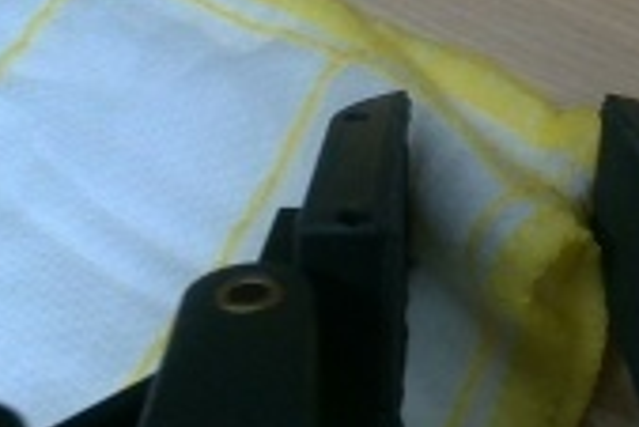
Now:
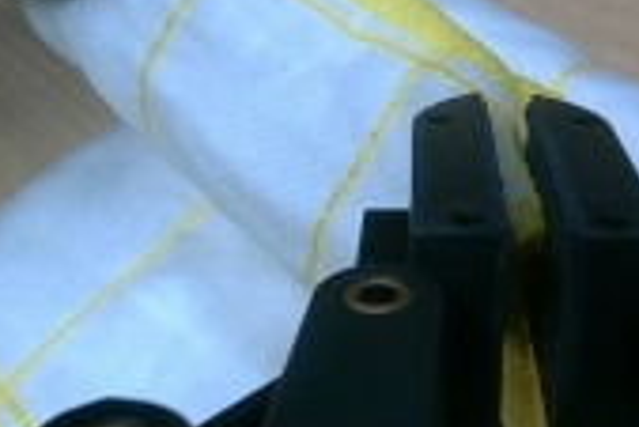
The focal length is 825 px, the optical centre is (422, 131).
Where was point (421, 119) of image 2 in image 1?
on the gripper
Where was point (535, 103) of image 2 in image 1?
on the gripper
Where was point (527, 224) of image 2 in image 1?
on the gripper
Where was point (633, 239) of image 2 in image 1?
on the gripper
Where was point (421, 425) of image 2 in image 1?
on the gripper
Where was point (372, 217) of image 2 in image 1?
on the gripper
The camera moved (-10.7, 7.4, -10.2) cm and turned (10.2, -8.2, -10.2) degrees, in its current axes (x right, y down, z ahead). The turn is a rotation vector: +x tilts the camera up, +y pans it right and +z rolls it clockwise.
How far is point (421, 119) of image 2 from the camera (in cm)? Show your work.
In image 1: it moves with the camera, so can't triangulate
Depth ≈ 9.3 cm
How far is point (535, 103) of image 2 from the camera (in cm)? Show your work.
In image 1: it moves with the camera, so can't triangulate
Depth ≈ 10.0 cm
